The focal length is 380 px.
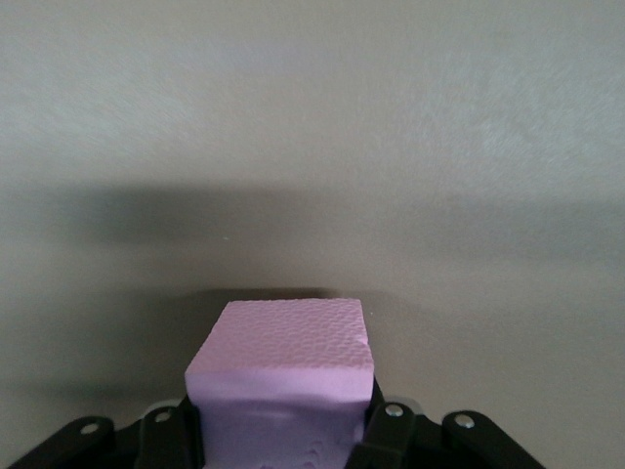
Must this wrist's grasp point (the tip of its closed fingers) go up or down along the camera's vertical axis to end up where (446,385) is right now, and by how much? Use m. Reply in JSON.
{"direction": "down", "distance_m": 0.023}

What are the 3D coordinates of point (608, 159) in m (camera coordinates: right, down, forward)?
(0.142, -0.037, 0.181)

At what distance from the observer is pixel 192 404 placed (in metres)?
0.12

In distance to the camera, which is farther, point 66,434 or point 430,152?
point 430,152

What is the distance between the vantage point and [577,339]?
0.649ft

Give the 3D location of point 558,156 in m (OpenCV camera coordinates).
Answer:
(0.119, -0.039, 0.183)

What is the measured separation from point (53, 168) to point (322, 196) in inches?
5.74

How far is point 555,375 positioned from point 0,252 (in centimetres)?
31.5

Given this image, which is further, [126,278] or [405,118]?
[126,278]

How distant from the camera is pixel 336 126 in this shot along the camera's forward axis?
7.38 inches

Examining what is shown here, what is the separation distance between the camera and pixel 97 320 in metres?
0.22

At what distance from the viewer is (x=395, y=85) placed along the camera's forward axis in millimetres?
182

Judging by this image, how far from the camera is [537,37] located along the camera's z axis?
17.4 cm

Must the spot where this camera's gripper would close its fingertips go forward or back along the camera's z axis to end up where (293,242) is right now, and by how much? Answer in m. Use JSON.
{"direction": "forward", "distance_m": 0.035}

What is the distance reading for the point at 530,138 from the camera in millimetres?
182

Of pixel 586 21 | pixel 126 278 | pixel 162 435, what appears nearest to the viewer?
pixel 162 435

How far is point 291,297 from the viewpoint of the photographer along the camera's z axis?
0.670 feet

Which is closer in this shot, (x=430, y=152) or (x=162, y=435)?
(x=162, y=435)

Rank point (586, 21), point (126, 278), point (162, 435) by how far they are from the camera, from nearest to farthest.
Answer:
1. point (162, 435)
2. point (586, 21)
3. point (126, 278)

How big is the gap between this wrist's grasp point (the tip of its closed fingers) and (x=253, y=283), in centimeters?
5.7

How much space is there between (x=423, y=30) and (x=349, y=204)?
8.9 centimetres

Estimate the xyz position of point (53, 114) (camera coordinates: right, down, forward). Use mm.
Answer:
(-137, -64, 196)

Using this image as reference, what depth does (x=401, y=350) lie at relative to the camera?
0.673 feet

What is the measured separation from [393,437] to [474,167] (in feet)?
0.45

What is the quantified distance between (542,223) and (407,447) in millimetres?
144

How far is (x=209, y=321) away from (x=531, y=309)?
17.3cm

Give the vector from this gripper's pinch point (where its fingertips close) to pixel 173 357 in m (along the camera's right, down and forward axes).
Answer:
(-0.070, 0.010, 0.052)
